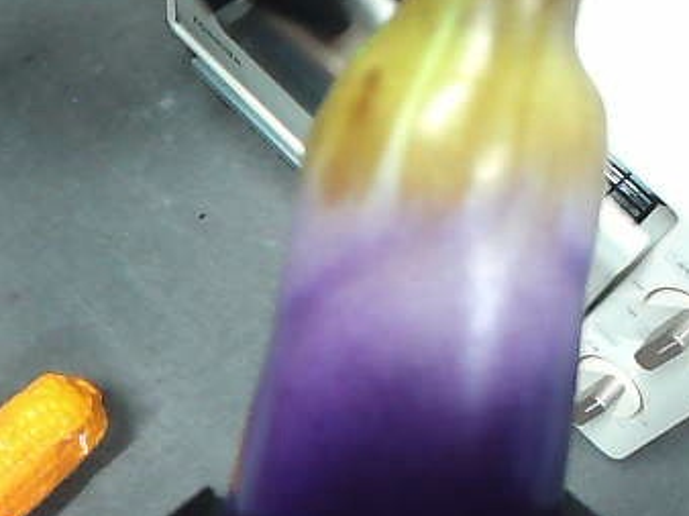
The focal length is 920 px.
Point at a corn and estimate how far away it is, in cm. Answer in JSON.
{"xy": [37, 439], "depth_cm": 41.4}
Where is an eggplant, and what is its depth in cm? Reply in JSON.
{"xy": [400, 476], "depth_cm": 9.3}
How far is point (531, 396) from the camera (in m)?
0.097
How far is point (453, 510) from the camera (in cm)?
9.3
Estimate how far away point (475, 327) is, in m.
0.094
